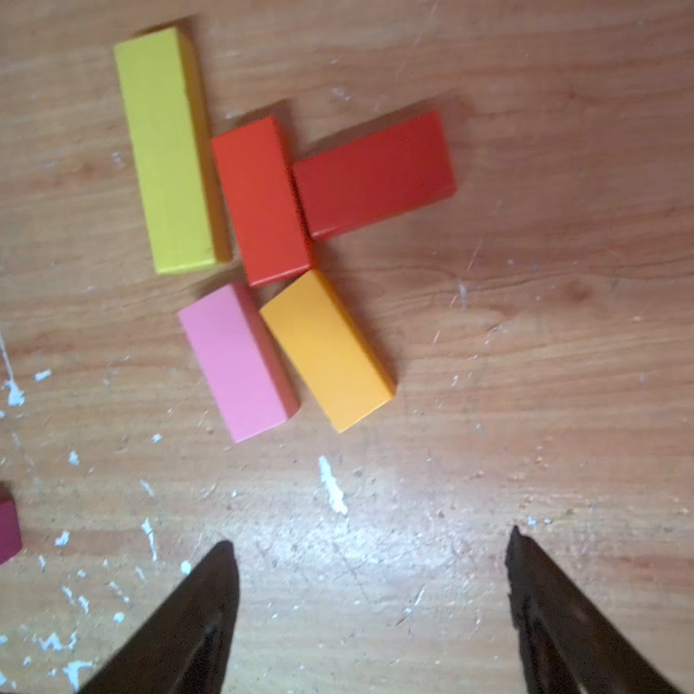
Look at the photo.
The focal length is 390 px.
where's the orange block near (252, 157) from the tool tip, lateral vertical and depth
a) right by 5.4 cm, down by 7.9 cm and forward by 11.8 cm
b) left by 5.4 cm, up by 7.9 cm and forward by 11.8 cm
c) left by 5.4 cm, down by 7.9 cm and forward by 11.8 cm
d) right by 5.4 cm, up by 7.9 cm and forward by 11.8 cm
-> b) left by 5.4 cm, up by 7.9 cm and forward by 11.8 cm
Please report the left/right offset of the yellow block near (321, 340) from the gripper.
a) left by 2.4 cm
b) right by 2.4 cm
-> a) left by 2.4 cm
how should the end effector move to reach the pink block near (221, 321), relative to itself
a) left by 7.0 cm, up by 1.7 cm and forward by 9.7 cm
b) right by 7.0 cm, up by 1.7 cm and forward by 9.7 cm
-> a) left by 7.0 cm, up by 1.7 cm and forward by 9.7 cm
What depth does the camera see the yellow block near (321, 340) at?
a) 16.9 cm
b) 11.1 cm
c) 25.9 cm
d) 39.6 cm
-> a) 16.9 cm
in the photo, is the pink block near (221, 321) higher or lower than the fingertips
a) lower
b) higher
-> b) higher
